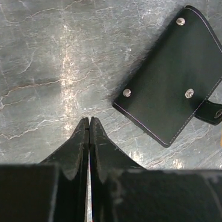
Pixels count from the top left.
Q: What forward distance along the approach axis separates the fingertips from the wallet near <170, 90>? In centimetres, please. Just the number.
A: 5.3
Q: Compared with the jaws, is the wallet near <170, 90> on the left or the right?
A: right
